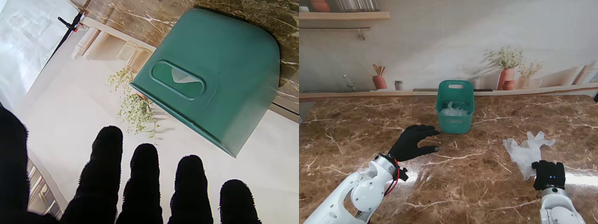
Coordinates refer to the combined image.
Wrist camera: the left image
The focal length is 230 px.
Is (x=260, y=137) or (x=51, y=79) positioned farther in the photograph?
(x=51, y=79)

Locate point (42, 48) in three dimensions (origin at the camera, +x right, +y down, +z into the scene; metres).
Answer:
(-0.873, -0.522, 1.798)

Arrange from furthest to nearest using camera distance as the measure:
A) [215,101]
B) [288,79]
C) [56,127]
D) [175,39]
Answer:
[56,127], [288,79], [175,39], [215,101]

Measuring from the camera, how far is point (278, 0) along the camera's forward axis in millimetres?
245

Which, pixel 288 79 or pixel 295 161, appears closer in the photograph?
pixel 288 79

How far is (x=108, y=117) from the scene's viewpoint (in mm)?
839

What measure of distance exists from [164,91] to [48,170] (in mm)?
795

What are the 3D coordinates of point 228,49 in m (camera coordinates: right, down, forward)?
(0.095, -0.076, 0.295)

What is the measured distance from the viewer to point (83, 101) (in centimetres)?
93.2

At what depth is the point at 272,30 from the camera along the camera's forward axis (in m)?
0.29

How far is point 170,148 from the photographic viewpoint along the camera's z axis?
27.26 inches

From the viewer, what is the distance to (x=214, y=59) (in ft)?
0.97

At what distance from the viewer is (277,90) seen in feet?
1.40

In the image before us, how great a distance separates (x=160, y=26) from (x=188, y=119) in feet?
1.02

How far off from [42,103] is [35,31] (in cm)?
115.9

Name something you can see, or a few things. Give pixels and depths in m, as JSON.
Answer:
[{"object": "container", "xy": [210, 78], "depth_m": 0.289}]

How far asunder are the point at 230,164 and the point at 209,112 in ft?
1.23

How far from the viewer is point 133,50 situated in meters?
0.88
